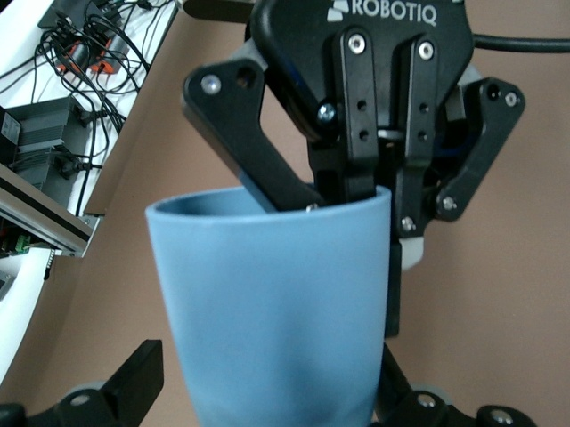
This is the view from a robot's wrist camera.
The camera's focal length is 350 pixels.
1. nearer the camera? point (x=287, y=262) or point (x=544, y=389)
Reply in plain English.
The nearer one is point (x=287, y=262).
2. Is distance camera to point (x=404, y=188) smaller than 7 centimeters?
no
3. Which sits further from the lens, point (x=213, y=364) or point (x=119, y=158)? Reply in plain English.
Point (x=119, y=158) is deeper.
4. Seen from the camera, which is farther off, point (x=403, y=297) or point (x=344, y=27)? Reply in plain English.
It would be point (x=403, y=297).
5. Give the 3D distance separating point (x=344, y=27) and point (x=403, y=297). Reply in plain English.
Approximately 36.7 centimeters.
